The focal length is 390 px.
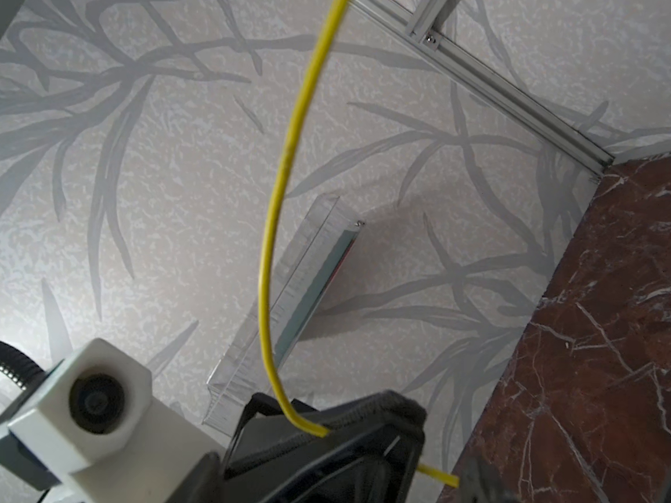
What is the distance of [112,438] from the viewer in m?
0.135

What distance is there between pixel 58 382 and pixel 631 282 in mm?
595

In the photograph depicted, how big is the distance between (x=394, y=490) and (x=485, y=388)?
65.5cm

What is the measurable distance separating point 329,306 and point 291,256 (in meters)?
0.108

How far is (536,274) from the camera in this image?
71.1cm

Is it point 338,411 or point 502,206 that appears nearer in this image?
point 338,411

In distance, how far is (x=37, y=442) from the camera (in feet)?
0.402

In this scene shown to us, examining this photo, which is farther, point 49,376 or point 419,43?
point 419,43

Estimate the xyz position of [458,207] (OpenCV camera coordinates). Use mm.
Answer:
(218, -72, 693)

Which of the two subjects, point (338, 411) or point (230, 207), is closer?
point (338, 411)

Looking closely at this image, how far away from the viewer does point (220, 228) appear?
25.60 inches

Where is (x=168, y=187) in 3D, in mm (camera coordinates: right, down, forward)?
(-273, -99, 638)

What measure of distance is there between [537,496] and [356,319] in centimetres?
33.7

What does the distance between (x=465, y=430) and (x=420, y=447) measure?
0.674 metres

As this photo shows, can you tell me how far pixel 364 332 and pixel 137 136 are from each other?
1.581 feet

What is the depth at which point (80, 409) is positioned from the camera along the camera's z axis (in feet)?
0.435

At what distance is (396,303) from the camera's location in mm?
688

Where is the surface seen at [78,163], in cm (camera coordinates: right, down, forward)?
(-40.8, -13.1, 62.0)

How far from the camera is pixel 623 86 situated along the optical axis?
1.774ft

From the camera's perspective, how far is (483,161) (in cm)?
69.4

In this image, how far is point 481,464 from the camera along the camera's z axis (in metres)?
0.086
